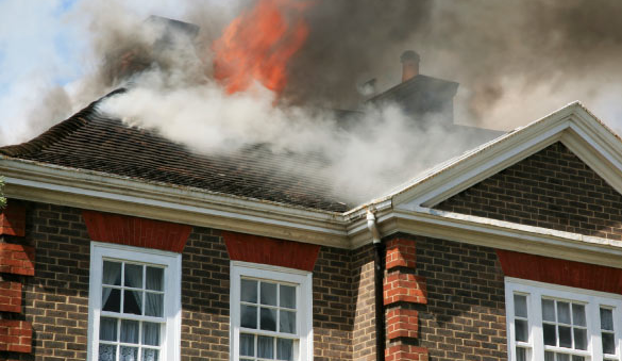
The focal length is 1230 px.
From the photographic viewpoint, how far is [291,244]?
17.5 m

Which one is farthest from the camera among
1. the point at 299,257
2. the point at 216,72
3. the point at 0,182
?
the point at 216,72

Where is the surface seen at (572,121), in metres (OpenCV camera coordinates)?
(4.00, -0.89, 18.79)

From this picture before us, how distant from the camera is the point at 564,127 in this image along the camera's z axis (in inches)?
737

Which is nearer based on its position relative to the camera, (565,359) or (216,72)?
(565,359)

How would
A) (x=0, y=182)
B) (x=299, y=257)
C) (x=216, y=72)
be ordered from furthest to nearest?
(x=216, y=72), (x=299, y=257), (x=0, y=182)

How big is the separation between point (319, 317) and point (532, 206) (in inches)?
143

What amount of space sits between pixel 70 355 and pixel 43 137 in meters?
3.16

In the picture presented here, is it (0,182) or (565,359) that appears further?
(565,359)

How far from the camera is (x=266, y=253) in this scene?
56.5 feet

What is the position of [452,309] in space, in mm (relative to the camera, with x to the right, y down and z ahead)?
(1981, 1803, 17230)

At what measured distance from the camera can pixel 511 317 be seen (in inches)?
694

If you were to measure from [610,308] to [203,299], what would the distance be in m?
6.23

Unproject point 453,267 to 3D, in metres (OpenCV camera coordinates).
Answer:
(2.02, 1.24, 17.43)

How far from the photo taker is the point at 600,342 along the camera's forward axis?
710 inches

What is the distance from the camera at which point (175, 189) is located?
16.4 m

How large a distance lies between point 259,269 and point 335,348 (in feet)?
5.14

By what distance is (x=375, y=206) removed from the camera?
56.0 ft

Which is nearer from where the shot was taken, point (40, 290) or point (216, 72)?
point (40, 290)

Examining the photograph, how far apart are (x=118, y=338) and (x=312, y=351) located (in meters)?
2.83

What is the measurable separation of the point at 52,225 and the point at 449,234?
5557 mm

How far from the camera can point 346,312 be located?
17.6m

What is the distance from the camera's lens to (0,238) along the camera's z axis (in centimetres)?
1534
